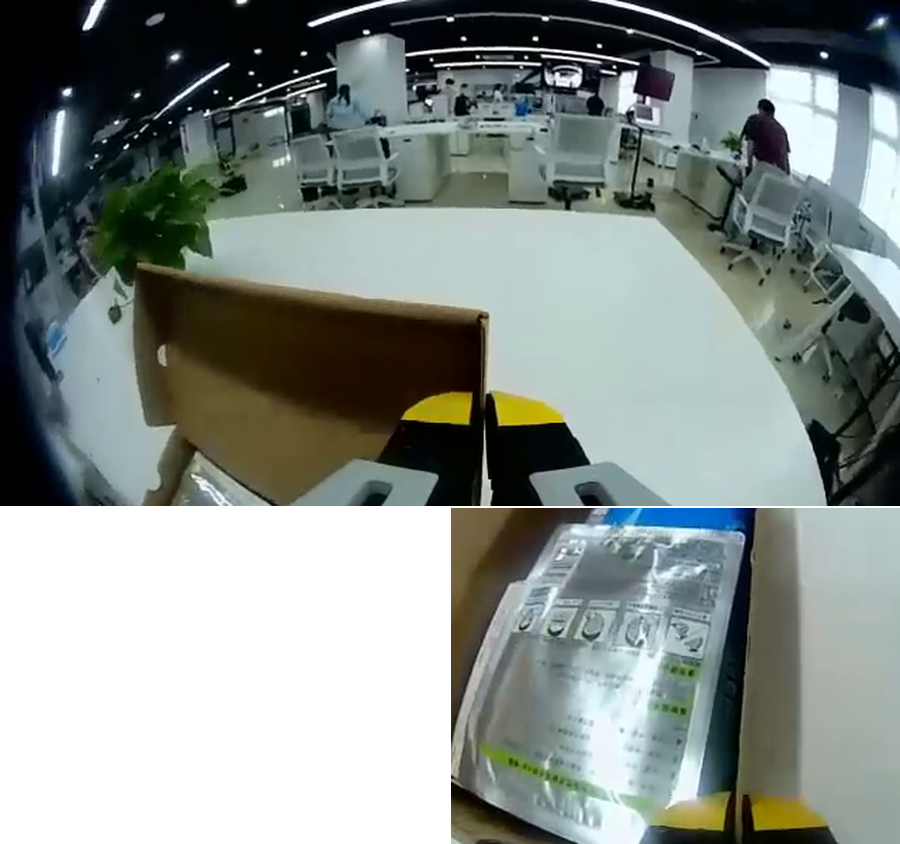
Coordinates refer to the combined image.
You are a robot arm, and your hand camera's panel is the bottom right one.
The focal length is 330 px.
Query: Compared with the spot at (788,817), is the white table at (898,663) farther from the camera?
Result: yes
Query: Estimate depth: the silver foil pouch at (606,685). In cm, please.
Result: about 13.3 cm
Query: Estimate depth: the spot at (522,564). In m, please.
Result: about 0.185 m
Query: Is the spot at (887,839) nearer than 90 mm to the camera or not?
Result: no
